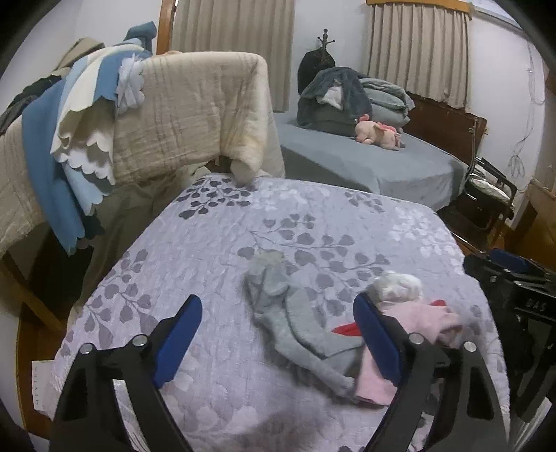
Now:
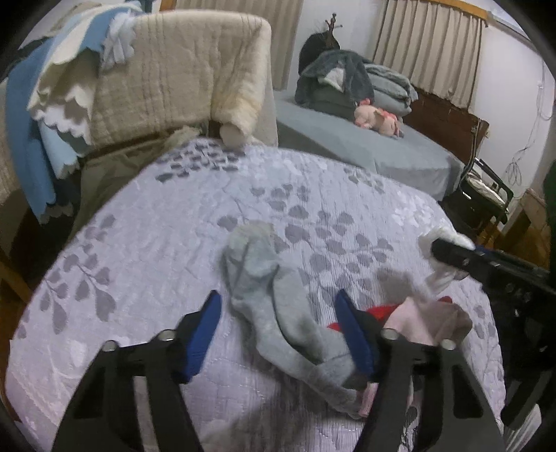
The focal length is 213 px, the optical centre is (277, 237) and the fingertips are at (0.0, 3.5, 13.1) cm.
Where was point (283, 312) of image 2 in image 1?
[294, 320]
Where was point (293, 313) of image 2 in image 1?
[301, 320]
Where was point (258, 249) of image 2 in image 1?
[272, 274]
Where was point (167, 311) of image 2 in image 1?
[203, 326]
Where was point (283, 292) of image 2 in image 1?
[293, 305]
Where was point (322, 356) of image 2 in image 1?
[325, 353]
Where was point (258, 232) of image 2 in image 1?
[271, 260]
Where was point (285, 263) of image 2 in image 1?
[294, 283]
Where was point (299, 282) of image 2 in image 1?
[305, 298]
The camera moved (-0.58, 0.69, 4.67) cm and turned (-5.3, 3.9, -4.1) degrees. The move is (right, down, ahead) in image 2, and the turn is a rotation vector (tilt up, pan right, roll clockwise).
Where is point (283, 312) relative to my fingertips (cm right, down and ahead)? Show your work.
In image 1: (294, 320)
Lens distortion: too large to triangulate
Depth by eye ~ 12.9 cm
Right of the camera ~ 0.3 cm
Down from the camera ~ 4.7 cm
From the fingertips = (right, down, depth) - fingertips = (0.3, 4.7, 12.9) - (0.0, 3.5, 13.1) = (0.3, 1.2, -0.2) cm
Is that point where the fingertips would close? maybe
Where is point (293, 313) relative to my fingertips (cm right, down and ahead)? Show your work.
In image 1: (301, 320)
Lens distortion: too large to triangulate
Depth by eye ~ 13.0 cm
Right of the camera ~ 1.0 cm
Down from the camera ~ 4.8 cm
From the fingertips = (right, down, depth) - fingertips = (1.0, 4.8, 13.0) - (0.0, 3.5, 13.1) = (1.0, 1.3, -0.1) cm
Is that point where the fingertips would close? maybe
